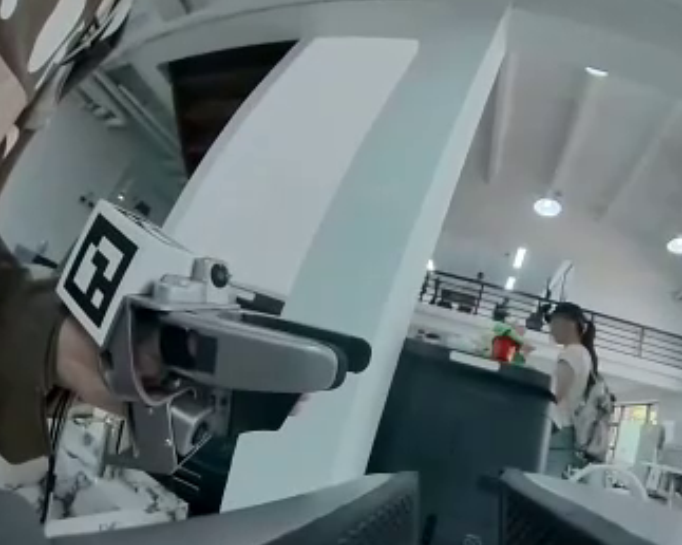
Work out how far the spot at pixel (x=668, y=157) is from the camera's viewpoint. Roughly is fine. Roughly 2.6 m.
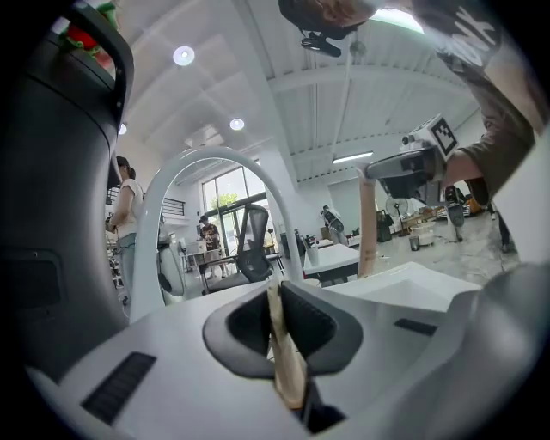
Work out how far the spot at pixel (x=338, y=192) is from the camera's viewpoint. Roughly is fine. Roughly 3.5 m.
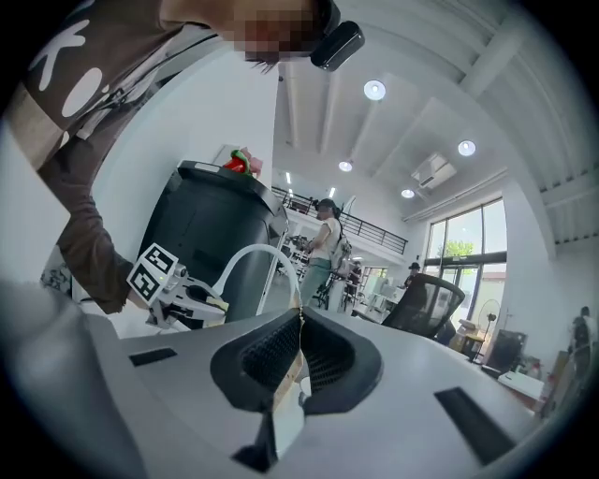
Work out how far the spot at pixel (x=375, y=123) is from the camera's viewpoint. Roughly is fine. Roughly 2.8 m.
